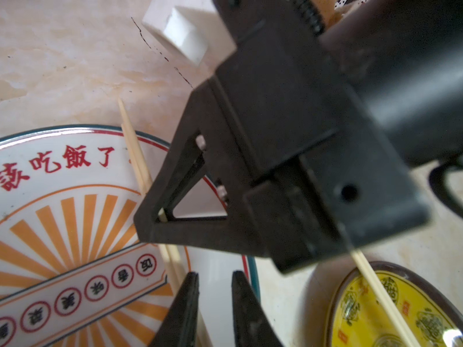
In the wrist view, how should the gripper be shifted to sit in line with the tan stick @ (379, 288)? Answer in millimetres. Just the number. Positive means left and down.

[-120, 46]

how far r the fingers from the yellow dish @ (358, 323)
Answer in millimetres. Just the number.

131

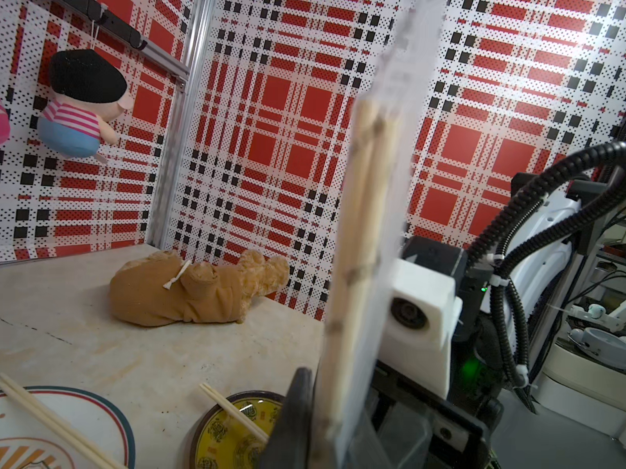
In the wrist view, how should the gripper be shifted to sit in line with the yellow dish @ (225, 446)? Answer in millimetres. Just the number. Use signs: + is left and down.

[104, 243]

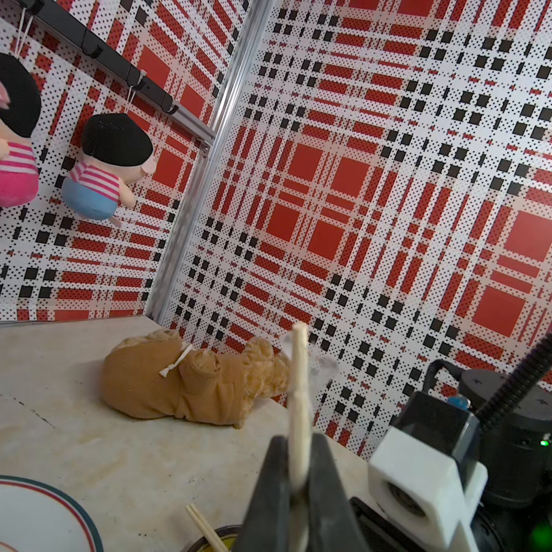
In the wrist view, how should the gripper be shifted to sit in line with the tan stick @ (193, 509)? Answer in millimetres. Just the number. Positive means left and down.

[105, 259]

